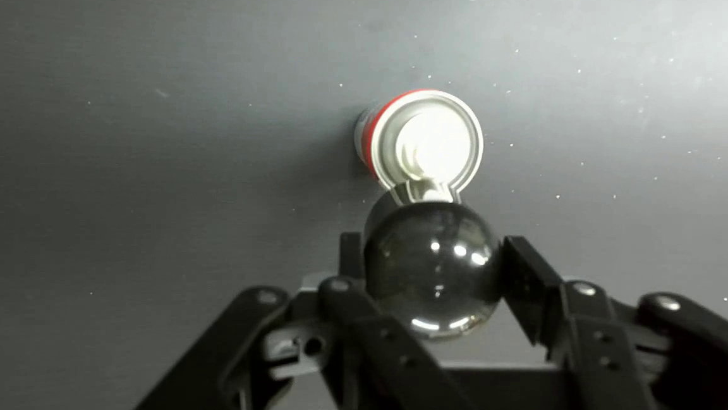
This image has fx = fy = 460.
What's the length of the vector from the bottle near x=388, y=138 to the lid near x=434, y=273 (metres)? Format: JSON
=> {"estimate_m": 0.069}
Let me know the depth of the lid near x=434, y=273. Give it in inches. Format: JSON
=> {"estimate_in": 6.1}
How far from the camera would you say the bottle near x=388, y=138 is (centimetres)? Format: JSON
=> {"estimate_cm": 19.9}
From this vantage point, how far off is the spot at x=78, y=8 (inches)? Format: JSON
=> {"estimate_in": 12.5}
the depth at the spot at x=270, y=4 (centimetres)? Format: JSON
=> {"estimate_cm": 32.6}
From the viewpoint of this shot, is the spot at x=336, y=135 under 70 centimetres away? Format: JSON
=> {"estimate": true}
